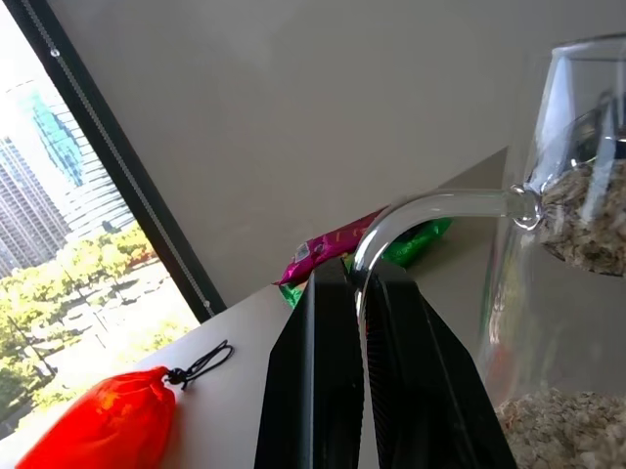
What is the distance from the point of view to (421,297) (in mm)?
77

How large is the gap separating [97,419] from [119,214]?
0.903 meters

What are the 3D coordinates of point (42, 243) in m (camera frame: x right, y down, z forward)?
(-0.725, 0.015, 1.014)

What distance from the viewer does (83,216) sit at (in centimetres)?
104.4

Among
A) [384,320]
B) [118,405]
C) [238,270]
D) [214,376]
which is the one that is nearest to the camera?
[384,320]

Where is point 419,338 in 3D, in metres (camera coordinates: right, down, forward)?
(0.018, 0.017, 0.067)

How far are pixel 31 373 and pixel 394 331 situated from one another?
4.368 feet

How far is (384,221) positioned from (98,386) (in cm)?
34.8

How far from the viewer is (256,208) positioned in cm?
77.7

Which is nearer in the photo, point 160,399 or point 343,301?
point 343,301

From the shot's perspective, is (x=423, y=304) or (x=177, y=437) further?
(x=177, y=437)

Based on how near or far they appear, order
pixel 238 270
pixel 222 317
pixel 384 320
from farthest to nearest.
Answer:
pixel 238 270, pixel 222 317, pixel 384 320

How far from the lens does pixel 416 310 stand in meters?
0.073

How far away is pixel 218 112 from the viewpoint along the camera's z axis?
77.0 centimetres

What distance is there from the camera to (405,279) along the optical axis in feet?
0.264

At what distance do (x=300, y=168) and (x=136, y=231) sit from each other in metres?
0.612

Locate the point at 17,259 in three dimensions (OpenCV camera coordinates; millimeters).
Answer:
(-781, 56, 996)

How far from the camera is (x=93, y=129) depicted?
916mm

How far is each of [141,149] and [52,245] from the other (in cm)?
41.5

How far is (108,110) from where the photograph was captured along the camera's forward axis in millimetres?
876

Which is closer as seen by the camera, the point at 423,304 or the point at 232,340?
the point at 423,304

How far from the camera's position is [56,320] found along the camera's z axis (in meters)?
1.058

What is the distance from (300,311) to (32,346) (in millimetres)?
1276
